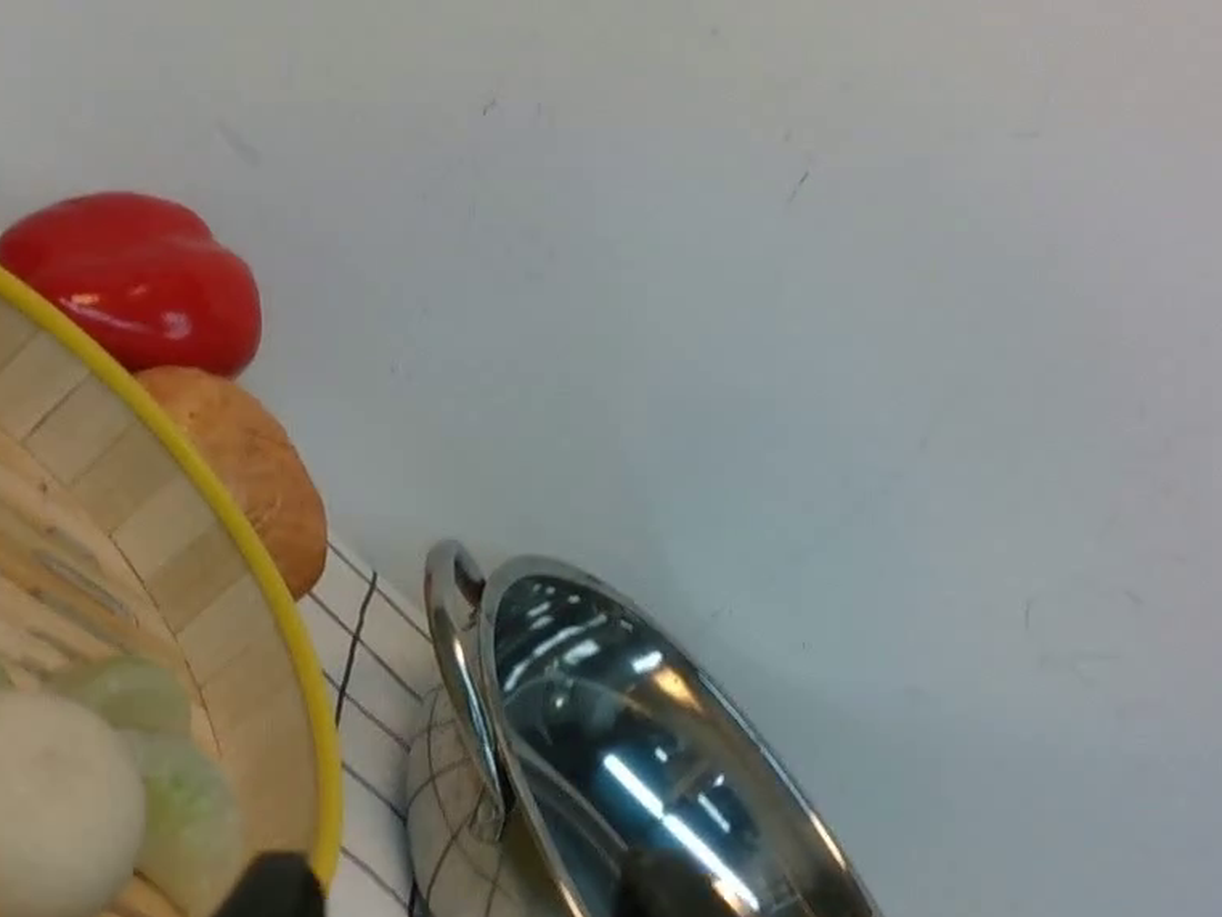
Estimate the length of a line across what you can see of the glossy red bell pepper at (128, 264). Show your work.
True size ≈ 7.9 cm
Edges: (55, 204), (248, 362)
Size in pixels = √((248 − 55)² + (362 − 204)²) = 249 px
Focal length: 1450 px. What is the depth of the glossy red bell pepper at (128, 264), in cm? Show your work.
Distance = focal length × true size ÷ size in pixels = 1450 × 7.9 ÷ 249 = 46.0 cm
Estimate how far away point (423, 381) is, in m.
0.578
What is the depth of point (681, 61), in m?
0.514
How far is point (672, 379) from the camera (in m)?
0.577
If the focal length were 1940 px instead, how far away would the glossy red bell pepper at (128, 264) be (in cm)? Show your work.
Distance = focal length × true size ÷ size in pixels = 1940 × 7.9 ÷ 249 = 61.6 cm
